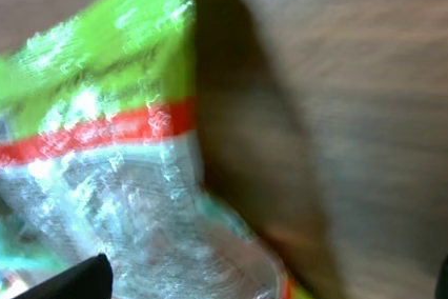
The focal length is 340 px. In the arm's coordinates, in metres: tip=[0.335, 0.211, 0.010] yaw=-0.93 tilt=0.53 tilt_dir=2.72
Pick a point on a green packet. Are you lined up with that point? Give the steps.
Green packet: pixel (69, 123)
Spot straight below the gripper: (307, 217)
Error right in the image ~ -0.064 m
Error up in the image ~ 0.031 m
Image right, in the arm's axes = (cos(yaw), sin(yaw)) = (cos(-0.93), sin(-0.93)) = (0.598, -0.802)
Image up, in the arm's axes = (-sin(yaw), cos(yaw)) = (0.802, 0.598)
Move = error right * image right + error up * image up = -0.064 * (0.598, -0.802) + 0.031 * (0.802, 0.598) = (-0.013, 0.070) m
New position = tip + move = (0.335, 0.211) + (-0.013, 0.070) = (0.322, 0.281) m
Length of the move = sqrt((-0.013)**2 + 0.070**2) = 0.071 m
Lined up (within 0.02 m)? 0.071 >= 0.02, so no
